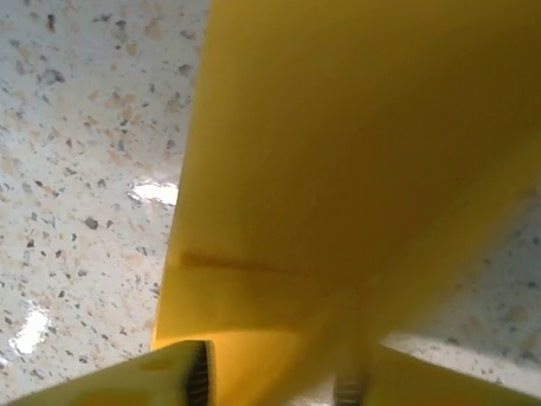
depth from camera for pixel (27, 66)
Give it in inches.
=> 4.2 in.
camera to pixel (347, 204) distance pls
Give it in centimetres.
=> 9.2 cm.
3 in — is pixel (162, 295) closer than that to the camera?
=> No.
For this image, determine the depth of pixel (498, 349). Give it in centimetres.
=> 9.8 cm.
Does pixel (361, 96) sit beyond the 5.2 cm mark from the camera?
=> Yes.
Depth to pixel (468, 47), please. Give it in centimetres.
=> 7.7 cm.
